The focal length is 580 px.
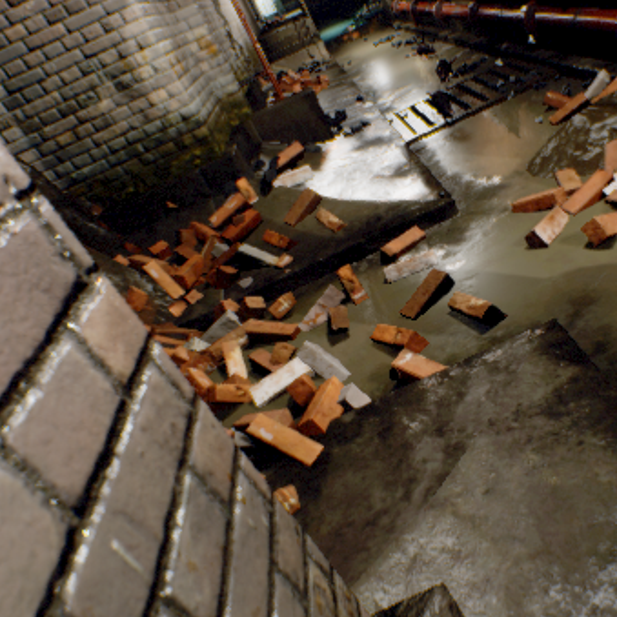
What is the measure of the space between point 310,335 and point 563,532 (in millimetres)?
2058

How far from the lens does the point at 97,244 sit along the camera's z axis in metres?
4.80

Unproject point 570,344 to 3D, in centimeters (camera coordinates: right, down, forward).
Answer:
(100, 14, 207)

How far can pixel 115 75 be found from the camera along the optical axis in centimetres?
475

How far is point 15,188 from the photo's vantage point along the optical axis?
592 millimetres

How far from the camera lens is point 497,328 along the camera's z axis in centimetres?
258

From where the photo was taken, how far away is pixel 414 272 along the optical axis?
3385 mm

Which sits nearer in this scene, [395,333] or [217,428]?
[217,428]

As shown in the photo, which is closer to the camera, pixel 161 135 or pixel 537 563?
pixel 537 563

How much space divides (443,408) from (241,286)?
2.26 m

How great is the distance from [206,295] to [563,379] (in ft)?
9.23

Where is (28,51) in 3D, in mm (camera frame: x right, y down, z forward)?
(-1952, -1848, 4675)

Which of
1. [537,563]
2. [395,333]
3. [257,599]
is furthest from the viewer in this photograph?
[395,333]

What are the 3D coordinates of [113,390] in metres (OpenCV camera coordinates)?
(-0.17, 0.08, 0.58)

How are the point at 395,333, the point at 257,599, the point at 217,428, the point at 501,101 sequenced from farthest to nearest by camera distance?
1. the point at 501,101
2. the point at 395,333
3. the point at 217,428
4. the point at 257,599

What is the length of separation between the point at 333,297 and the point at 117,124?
2.58 metres

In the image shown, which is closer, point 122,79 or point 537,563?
point 537,563

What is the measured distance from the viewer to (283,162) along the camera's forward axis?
195 inches

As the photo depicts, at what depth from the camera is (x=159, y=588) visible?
51cm

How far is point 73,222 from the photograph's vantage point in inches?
192

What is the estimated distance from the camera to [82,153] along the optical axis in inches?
198

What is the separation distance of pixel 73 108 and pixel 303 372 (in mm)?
3145

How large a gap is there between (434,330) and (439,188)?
1.52m
